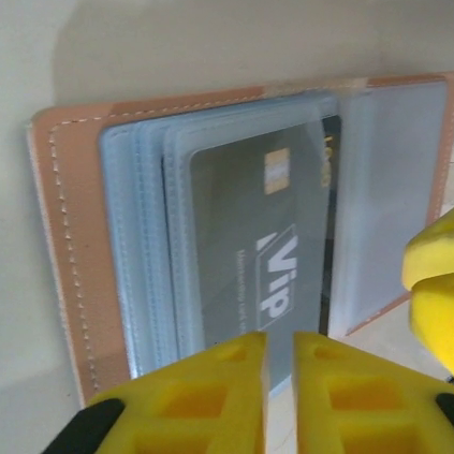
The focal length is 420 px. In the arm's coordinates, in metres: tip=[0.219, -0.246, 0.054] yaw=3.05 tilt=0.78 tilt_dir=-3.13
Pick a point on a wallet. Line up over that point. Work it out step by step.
Wallet: pixel (211, 217)
Going straight down, the gripper lands at: (216, 307)
Gap right in the image ≈ 0.001 m
Gap up in the image ≈ 0.026 m
Image right, in the arm's axes = (cos(yaw), sin(yaw)) = (cos(3.05), sin(3.05)) = (-0.996, 0.091)
Image up, in the arm's axes = (-sin(yaw), cos(yaw)) = (-0.091, -0.996)
Move = gap right × image right + gap up × image up = 0.001 × (-0.996, 0.091) + 0.026 × (-0.091, -0.996) = (-0.003, -0.026) m
New position = tip + move = (0.219, -0.246) + (-0.003, -0.026) = (0.216, -0.272) m
Length of the move = √((-0.003)² + (-0.026)²) = 0.026 m
Lined up to begin with (within 0.02 m)? 0.026 ≥ 0.02, so no
